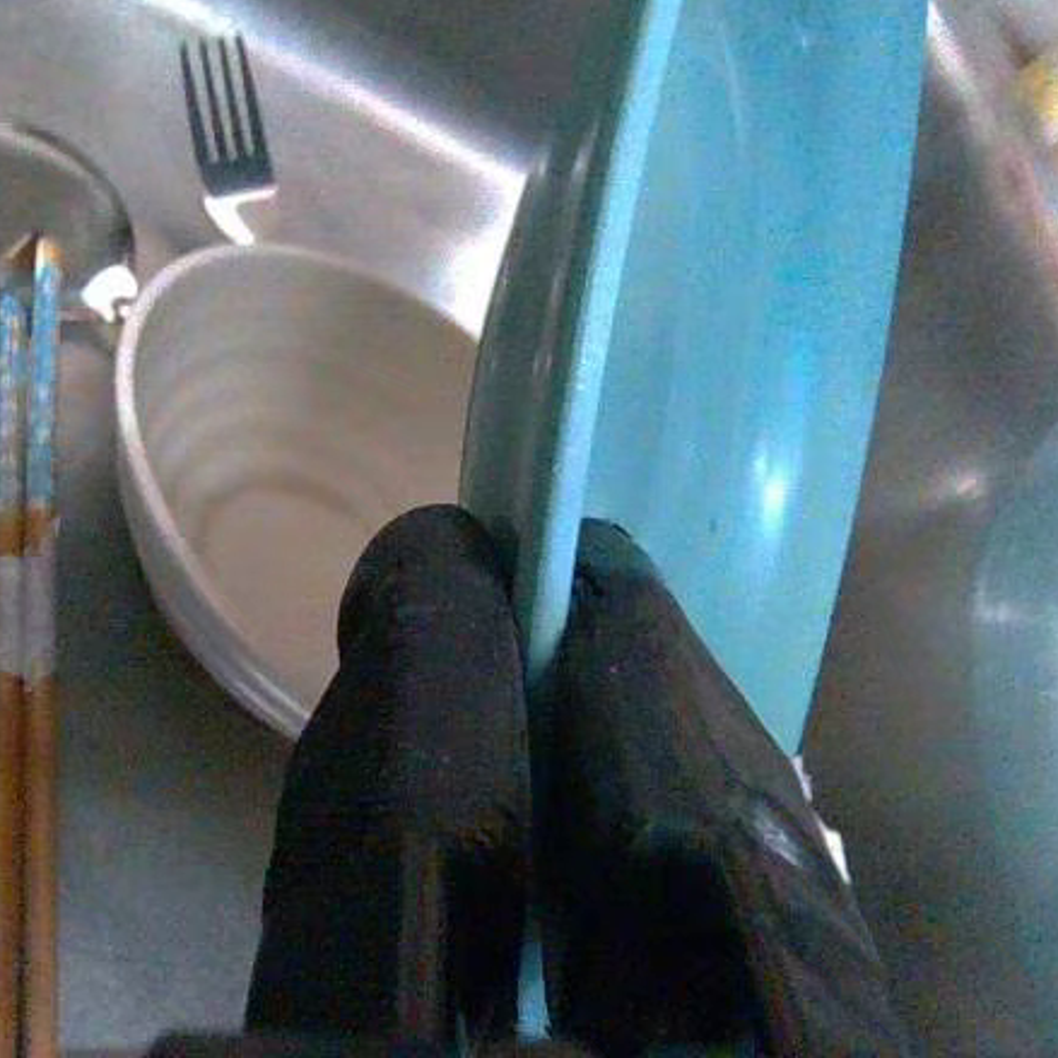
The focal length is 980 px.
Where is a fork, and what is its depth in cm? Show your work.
Pixel: (234, 172)
Edges: (193, 147), (264, 134)
Apparent size = √((264 − 193)² + (147 − 134)²) = 72 px
Physical size ≈ 2.3 cm
Depth = focal length × physical size / apparent size = 980 × 2.3 / 72 = 31.3 cm
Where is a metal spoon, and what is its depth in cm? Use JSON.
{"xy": [44, 191], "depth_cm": 24.8}
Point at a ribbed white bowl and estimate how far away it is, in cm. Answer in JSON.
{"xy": [273, 468], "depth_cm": 26.8}
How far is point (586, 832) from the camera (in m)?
0.064
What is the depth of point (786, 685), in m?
0.231
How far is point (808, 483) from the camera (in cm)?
23.2
